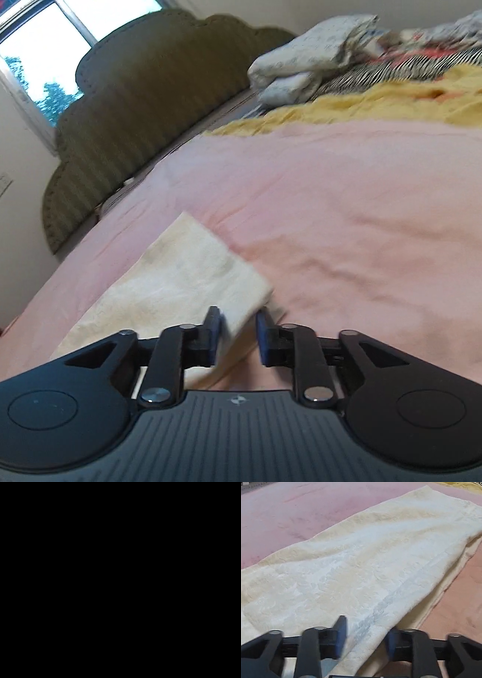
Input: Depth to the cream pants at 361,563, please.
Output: 23.0 centimeters
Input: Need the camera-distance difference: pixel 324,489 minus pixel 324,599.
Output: 32.1 centimeters
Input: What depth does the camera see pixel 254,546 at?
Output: 29.1 centimeters
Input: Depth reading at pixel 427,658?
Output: 7.5 centimeters
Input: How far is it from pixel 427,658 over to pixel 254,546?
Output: 30.1 centimeters
